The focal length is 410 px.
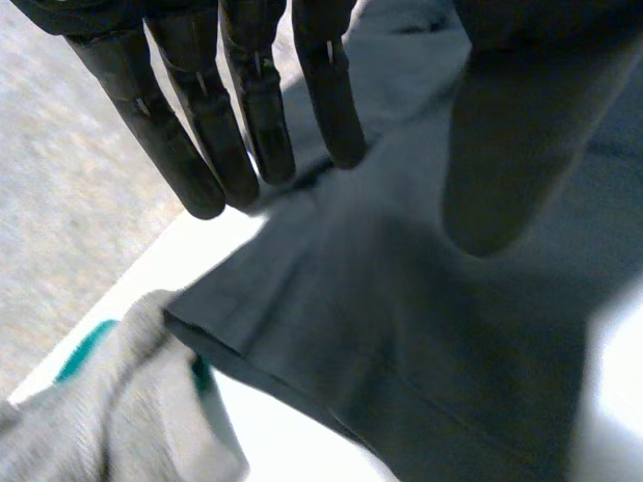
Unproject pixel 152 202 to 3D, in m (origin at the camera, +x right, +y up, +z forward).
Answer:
(-0.255, 0.059, 0.610)

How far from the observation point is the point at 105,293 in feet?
1.955

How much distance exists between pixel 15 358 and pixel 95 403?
1.456 feet

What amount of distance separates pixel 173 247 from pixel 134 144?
176 mm

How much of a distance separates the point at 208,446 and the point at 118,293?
0.433 meters

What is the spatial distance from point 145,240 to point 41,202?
0.469 feet

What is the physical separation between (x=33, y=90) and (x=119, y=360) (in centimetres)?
44.2

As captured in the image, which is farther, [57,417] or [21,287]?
[21,287]

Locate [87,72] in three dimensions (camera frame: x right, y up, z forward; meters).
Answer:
(-0.311, 0.225, 0.535)

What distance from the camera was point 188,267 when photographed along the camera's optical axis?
17.73 inches

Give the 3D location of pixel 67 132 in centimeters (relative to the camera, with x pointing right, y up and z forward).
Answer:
(-33.9, 14.5, 53.6)

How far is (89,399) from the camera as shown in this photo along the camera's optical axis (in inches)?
9.00

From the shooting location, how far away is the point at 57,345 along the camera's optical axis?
572 millimetres

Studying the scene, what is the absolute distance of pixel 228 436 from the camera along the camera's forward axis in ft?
0.721

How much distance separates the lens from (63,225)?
553 mm

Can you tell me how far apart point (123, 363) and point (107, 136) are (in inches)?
16.64

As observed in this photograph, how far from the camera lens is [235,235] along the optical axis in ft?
1.392

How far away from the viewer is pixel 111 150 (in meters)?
0.568

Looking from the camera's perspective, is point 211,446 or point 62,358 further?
point 62,358

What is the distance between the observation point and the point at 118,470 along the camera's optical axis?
19.7 centimetres

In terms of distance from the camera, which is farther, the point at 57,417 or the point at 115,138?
the point at 115,138
